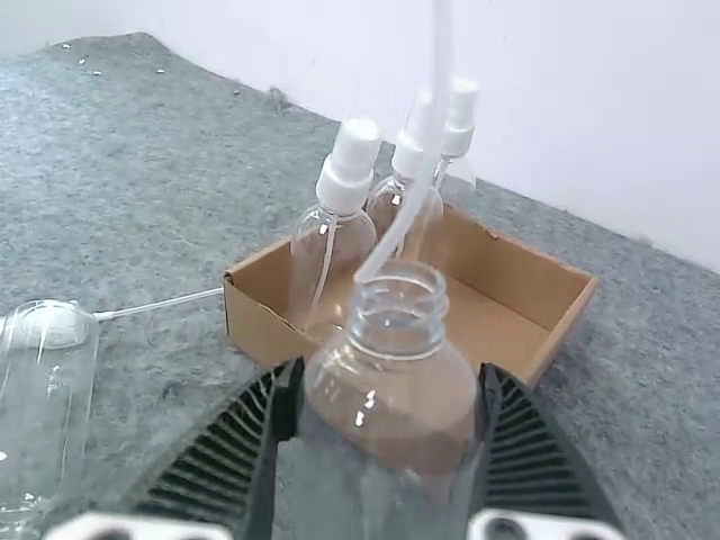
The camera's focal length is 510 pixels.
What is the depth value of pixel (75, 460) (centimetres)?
roughly 23.3 cm
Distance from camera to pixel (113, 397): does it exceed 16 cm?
yes
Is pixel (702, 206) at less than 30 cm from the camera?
no
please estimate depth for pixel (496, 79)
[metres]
roughly 0.442 m
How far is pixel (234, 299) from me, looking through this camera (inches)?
roughly 10.6 in
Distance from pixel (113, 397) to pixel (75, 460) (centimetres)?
roughly 3.5 cm
